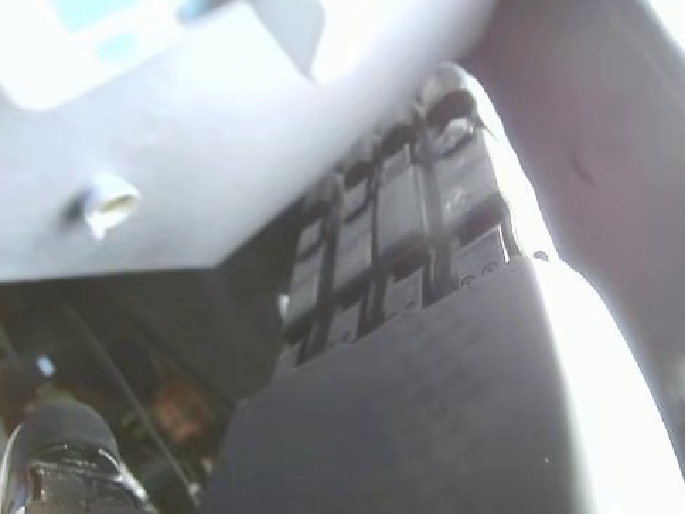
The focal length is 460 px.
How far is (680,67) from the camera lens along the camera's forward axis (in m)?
0.550

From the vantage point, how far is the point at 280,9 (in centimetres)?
21.8

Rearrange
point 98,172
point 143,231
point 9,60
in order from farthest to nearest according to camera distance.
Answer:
1. point 143,231
2. point 98,172
3. point 9,60

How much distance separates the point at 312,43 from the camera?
0.216 metres

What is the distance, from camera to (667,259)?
67.8 centimetres

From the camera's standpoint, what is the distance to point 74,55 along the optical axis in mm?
196

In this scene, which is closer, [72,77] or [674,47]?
[72,77]

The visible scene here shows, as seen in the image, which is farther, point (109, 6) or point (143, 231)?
point (143, 231)

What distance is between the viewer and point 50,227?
0.357 m

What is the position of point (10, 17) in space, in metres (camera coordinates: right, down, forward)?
(-0.119, -0.086, 0.163)

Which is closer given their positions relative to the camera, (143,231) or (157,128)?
(157,128)

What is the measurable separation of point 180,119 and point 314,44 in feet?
0.632

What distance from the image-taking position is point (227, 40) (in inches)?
12.90

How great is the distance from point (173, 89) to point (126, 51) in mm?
120

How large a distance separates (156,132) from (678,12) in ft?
1.826

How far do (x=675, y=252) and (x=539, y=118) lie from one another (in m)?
0.293

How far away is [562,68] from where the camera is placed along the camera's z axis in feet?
2.327

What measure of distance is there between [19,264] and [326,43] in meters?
0.314

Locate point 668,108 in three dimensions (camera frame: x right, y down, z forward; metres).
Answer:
(0.414, -0.189, 0.595)

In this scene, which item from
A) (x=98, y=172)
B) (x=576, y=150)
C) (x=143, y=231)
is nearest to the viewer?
(x=98, y=172)

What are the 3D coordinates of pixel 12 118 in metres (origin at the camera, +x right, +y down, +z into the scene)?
(-0.177, -0.075, 0.246)

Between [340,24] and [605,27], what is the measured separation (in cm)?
55.8

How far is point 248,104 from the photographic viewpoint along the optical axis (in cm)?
42.7
